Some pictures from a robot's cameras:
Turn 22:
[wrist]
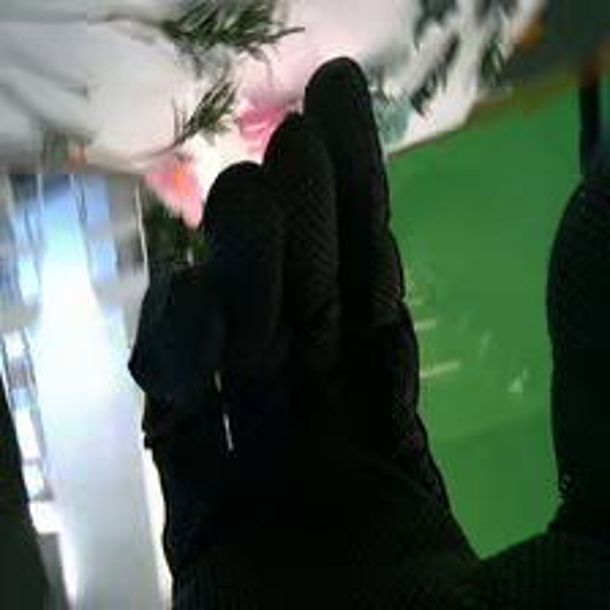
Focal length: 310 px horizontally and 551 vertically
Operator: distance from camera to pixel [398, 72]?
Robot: 0.2 metres
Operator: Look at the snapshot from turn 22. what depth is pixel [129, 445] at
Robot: 2.9 metres
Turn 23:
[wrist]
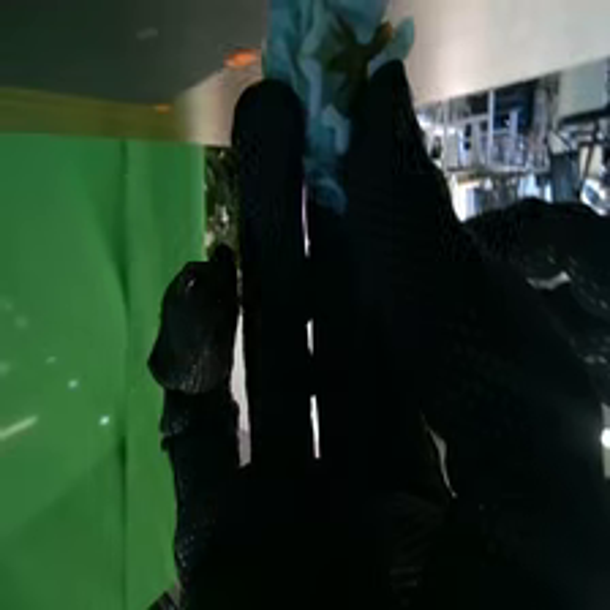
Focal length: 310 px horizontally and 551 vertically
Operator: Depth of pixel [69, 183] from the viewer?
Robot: 1.0 metres
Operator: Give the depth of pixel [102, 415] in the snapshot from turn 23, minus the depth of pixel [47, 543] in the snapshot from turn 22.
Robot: -2.0 metres
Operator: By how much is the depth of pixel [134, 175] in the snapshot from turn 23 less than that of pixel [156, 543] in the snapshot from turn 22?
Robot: 1.8 metres
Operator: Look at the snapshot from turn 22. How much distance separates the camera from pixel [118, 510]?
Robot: 3.0 metres
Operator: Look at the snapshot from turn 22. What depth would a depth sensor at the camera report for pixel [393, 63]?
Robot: 0.2 metres
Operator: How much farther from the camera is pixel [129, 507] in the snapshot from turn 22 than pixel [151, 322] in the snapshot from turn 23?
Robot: 1.7 metres
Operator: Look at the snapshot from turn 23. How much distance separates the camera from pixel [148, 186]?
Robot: 1.2 metres
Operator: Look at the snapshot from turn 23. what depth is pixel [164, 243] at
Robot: 1.2 metres
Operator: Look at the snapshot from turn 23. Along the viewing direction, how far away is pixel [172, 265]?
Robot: 1.3 metres
